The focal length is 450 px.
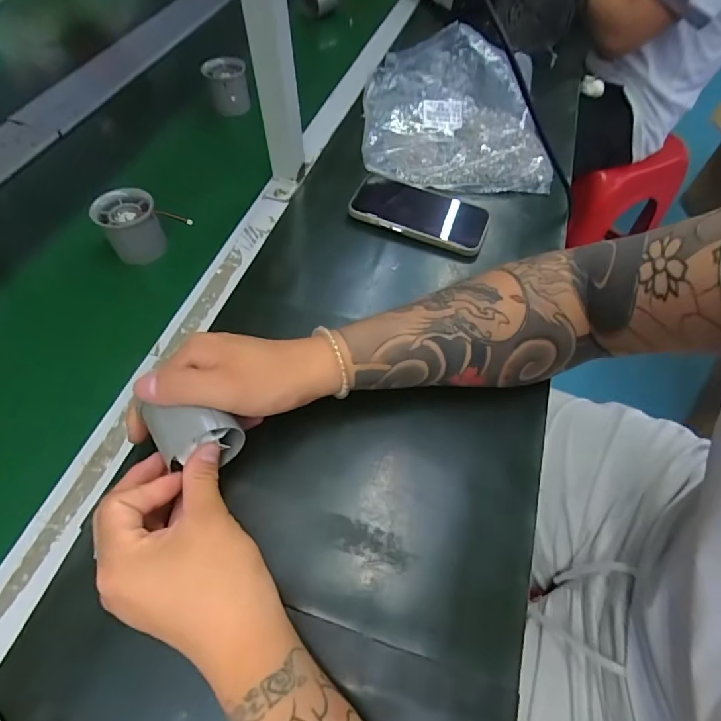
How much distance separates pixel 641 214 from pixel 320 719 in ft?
4.500

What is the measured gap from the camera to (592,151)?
0.975 meters

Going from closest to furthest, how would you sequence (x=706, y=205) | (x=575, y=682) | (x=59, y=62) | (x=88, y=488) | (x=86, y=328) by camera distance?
(x=88, y=488) < (x=575, y=682) < (x=86, y=328) < (x=59, y=62) < (x=706, y=205)

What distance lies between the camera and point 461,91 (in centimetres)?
60.7

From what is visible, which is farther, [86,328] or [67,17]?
[67,17]

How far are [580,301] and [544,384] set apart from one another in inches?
2.96

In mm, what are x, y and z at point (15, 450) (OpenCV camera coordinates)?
(-481, 125, 638)

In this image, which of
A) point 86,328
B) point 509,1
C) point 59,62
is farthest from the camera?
point 59,62

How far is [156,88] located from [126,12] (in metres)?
0.375

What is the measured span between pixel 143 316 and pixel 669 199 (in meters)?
1.215

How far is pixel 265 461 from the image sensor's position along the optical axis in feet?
1.135

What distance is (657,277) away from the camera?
0.299 m

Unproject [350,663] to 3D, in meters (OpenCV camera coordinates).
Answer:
(-0.006, 0.188, 0.284)

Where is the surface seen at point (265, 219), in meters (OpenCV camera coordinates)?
(-0.103, -0.153, 0.492)

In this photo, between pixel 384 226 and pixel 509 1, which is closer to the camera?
pixel 384 226

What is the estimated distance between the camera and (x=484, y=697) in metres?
0.276

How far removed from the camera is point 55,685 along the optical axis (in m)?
0.274

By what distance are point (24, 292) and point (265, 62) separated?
0.418m

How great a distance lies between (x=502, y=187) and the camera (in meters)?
0.533

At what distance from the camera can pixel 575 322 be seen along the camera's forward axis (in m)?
0.345

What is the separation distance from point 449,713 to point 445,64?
69.0cm

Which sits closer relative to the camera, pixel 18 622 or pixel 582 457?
pixel 18 622

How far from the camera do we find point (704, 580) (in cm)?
26.7
